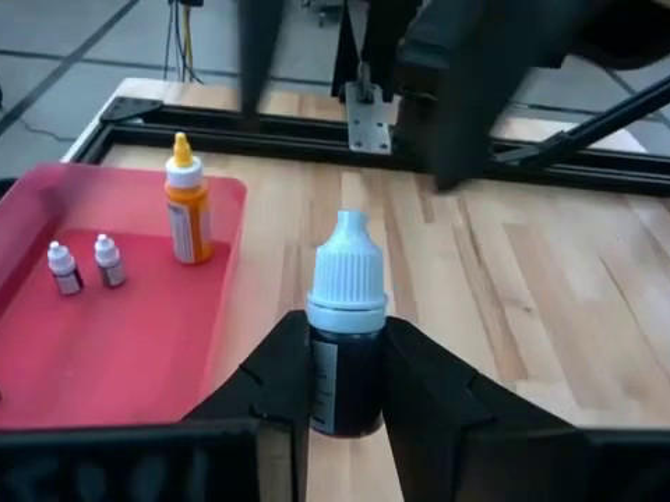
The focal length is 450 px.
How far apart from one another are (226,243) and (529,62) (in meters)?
0.35

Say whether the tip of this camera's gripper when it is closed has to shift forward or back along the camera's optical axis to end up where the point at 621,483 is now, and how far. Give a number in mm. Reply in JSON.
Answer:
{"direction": "back", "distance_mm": 70}

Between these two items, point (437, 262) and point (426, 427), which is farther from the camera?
point (437, 262)

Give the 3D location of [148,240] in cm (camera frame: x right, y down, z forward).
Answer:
(-17.5, -1.0, 41.4)

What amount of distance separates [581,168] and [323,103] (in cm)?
35.1

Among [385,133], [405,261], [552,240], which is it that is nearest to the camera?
[405,261]

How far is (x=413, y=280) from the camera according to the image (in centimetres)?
42.3

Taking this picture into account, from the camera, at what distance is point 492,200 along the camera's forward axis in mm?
537

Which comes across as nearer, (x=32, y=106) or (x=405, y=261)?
(x=405, y=261)

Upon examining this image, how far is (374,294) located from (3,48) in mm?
3502

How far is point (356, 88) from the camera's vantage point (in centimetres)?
63.8

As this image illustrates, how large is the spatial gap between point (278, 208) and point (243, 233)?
53 millimetres

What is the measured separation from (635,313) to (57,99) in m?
2.66

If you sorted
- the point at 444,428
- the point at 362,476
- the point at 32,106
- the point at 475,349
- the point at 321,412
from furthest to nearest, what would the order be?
the point at 32,106 > the point at 475,349 > the point at 362,476 > the point at 321,412 > the point at 444,428

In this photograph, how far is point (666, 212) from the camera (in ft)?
1.85

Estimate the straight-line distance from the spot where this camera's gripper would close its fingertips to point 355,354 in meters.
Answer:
0.02

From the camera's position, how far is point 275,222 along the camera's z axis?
458 millimetres

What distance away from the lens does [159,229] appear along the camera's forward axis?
1.365ft

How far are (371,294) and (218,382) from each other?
0.26m

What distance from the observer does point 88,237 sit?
40.6cm

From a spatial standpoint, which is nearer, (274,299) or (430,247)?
(274,299)

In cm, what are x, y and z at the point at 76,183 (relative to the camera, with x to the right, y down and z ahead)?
(-23.0, -6.0, 38.6)

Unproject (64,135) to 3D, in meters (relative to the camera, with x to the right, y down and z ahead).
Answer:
(-1.272, -0.543, 2.047)

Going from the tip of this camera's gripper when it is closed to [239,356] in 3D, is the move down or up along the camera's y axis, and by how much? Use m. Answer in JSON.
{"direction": "down", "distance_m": 0.060}

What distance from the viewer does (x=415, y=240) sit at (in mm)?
466

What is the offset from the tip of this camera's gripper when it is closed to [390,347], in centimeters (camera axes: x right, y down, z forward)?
(0.8, 0.0, -1.7)

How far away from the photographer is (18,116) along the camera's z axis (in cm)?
211.2
